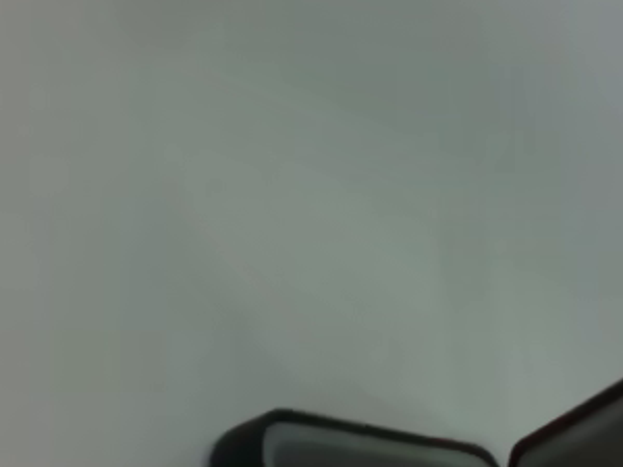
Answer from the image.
[request] What's the z-distance of the point at (426, 393) from the camera? Report lengths in centimeters. Roughly is fine. Just the number.
[reply] 28
[request] If I drew a straight line from the point at (237, 171) to the point at (445, 214), how long would it be? Report lengths in centimeters. Roughly is fine. Just the number.
[reply] 6
[request] How distant is the point at (48, 59) from the point at (426, 393)? Report lengths in centimeters. Roughly is fine. Just the number.
[reply] 11
[request] At what distance from the camera does the point at (445, 214) appear? Report lengths in centimeters. Roughly is fine. Just the number.
[reply] 31
[request] Which is farther away in this picture, the point at (237, 171) or the point at (397, 63)?
[reply] point at (397, 63)
